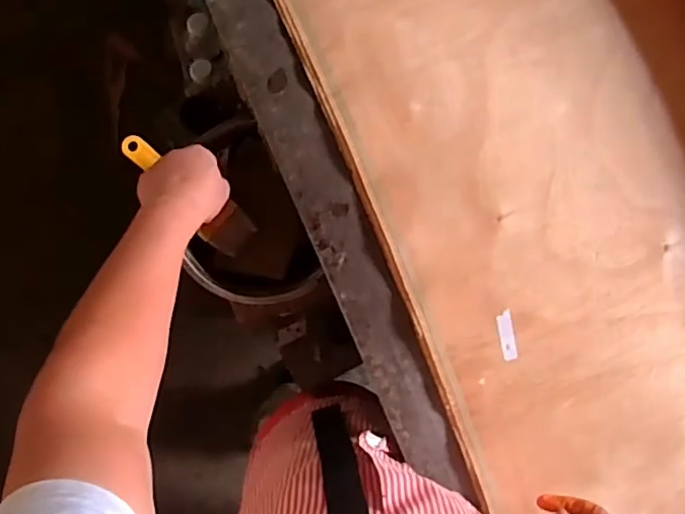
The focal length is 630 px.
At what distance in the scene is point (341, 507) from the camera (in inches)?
17.59

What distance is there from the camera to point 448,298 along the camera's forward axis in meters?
0.549

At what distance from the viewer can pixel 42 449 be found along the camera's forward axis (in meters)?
0.290

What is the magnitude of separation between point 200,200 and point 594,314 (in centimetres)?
37.2

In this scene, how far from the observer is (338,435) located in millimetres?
569

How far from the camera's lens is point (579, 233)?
55.8 cm

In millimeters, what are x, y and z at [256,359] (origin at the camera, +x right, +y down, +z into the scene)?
(-173, 207, 1241)

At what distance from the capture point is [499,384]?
1.802 ft

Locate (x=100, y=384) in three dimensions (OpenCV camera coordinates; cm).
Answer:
(-13.9, 7.2, 33.4)

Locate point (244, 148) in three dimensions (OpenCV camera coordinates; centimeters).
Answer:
(-10.0, -11.3, 63.4)

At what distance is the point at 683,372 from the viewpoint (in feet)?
1.835

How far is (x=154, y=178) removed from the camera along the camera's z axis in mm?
528

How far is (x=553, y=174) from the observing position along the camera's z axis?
0.557 m
